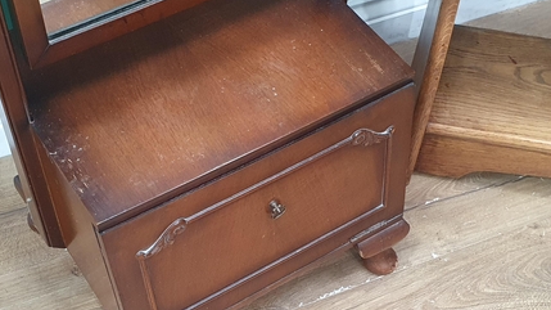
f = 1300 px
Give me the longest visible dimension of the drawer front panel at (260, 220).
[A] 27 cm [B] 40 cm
[B] 40 cm

